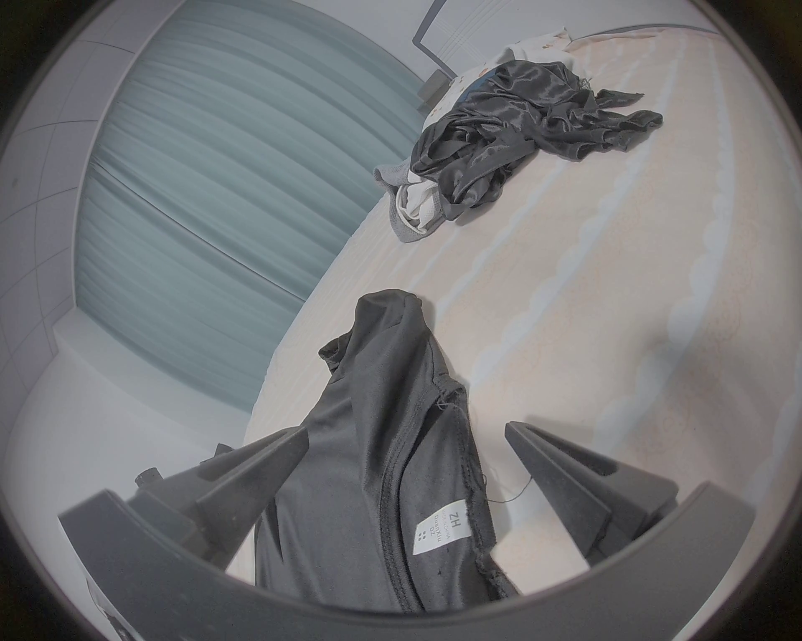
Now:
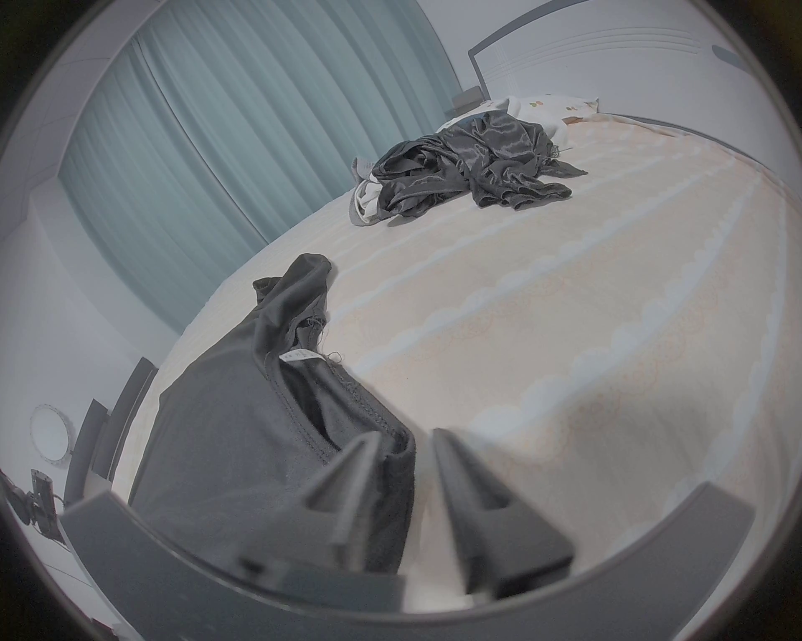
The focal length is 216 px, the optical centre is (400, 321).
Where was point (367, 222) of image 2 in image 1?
[424, 232]
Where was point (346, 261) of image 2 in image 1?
[436, 286]
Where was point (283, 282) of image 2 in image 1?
[356, 338]
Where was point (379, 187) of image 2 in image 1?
[427, 184]
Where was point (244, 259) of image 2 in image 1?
[287, 323]
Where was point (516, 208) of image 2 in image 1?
[626, 148]
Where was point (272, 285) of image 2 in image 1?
[344, 347]
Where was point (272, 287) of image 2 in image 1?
[344, 350]
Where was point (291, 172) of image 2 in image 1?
[301, 226]
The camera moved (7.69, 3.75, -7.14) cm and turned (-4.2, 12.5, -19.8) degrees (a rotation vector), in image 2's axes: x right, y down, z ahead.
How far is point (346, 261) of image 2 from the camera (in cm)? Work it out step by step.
Match in image 1: (436, 286)
Lens distortion: small
Corrected for the turn = (436, 286) rotated by (4.2, -12.5, 19.8) degrees = (402, 277)
Shift in x = 402 - 346 = 56 px
Pixels from centre = 402 - 400 = 2 px
Depth = (focal length × move right - pixels from centre × move ahead) / shift = (216 × 7.69 - 2 × (-7.14)) / 56 = (1661.04 - (-14.28)) / 56 = 1675.32 / 56 = 29.9 cm
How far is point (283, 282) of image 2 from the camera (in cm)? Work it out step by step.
Match in image 1: (356, 338)
Lens distortion: too large to triangulate
Depth by eye ≈ 31.8 cm
